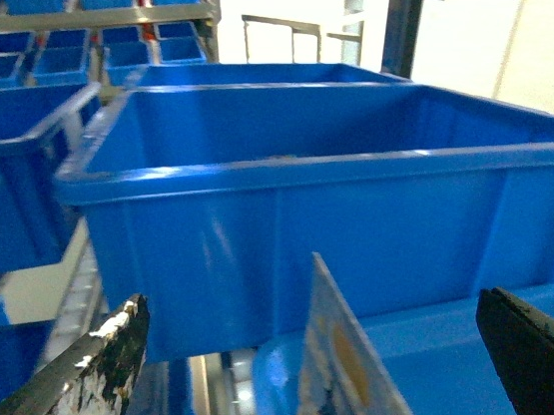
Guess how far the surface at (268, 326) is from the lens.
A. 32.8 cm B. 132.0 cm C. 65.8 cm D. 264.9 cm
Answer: A.
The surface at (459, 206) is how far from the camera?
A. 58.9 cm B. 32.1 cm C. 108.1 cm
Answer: B.
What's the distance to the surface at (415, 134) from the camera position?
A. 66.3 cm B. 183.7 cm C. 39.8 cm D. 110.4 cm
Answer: A.
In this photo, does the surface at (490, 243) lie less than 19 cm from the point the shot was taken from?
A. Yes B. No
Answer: B.
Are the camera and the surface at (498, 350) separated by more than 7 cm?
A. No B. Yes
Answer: B.
